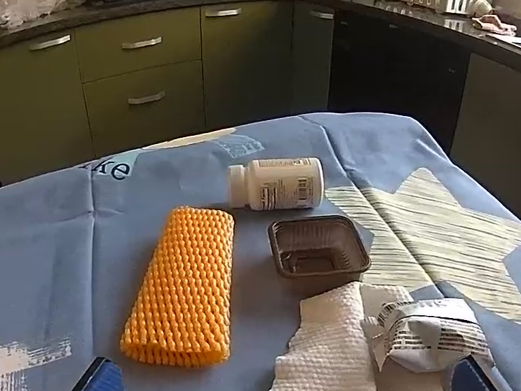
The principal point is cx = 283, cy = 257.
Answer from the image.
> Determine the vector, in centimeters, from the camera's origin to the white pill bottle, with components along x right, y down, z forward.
(0.8, -5.9, 36.5)
